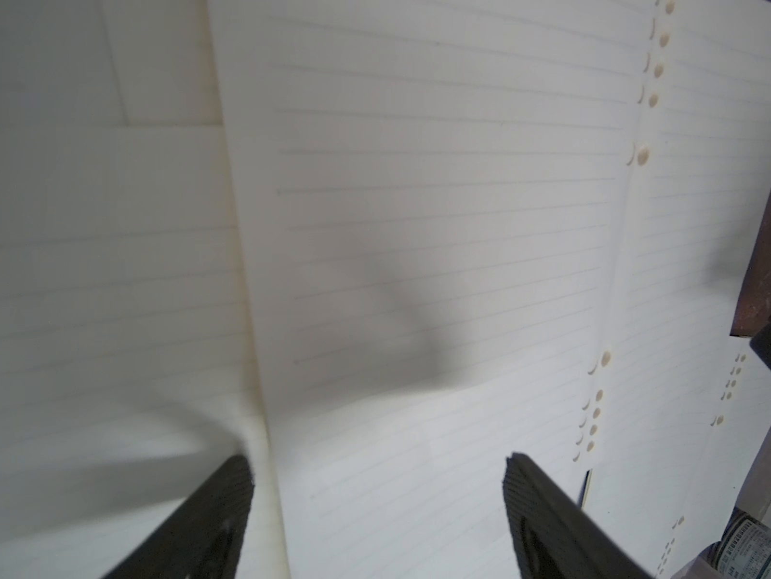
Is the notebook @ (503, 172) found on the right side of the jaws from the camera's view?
Yes
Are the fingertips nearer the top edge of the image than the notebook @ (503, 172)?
No
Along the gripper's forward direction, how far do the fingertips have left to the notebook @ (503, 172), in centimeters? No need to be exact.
Roughly 4 centimeters
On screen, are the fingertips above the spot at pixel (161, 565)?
Yes
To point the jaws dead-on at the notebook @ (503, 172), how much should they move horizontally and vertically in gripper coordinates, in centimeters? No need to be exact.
Right: 4 centimeters; up: 7 centimeters
